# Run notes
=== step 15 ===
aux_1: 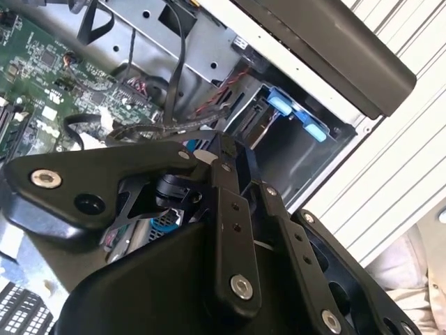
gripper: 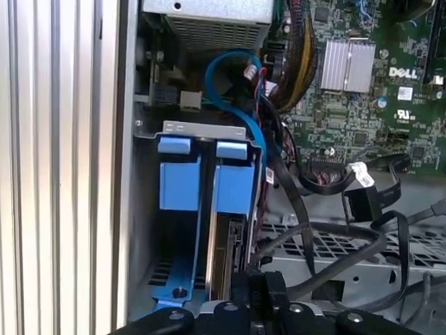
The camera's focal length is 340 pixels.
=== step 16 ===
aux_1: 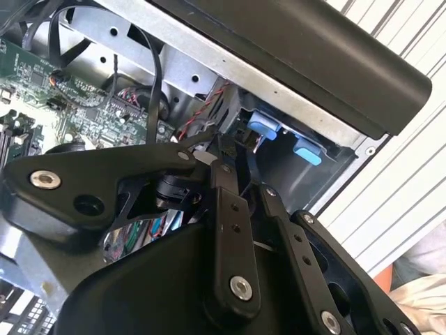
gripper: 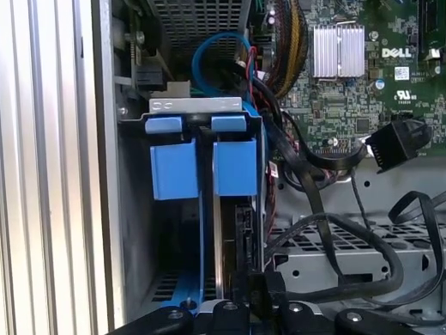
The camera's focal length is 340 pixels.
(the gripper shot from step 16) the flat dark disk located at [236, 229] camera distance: 170 millimetres
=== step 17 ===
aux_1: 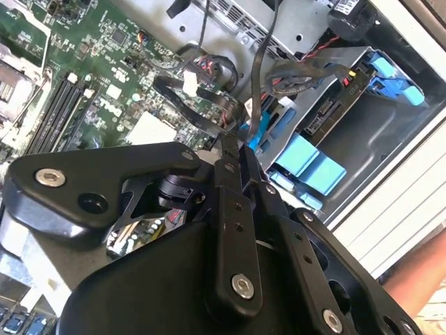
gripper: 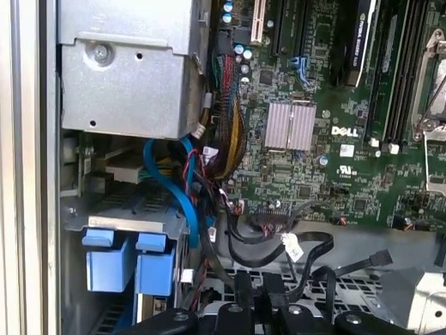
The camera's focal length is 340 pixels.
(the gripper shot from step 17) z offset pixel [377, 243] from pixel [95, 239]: 160 millimetres
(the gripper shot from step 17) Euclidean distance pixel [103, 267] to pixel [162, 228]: 44 millimetres
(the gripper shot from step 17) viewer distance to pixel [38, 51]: 169 millimetres
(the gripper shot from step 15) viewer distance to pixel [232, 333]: 94 millimetres
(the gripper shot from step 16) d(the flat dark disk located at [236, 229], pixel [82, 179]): 207 millimetres
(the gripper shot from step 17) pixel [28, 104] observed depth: 172 millimetres
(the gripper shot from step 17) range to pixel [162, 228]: 201 millimetres
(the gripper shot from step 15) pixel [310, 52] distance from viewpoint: 229 millimetres
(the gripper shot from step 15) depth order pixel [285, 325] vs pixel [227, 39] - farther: pixel [227, 39]
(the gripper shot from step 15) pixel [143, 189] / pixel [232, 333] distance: 132 millimetres
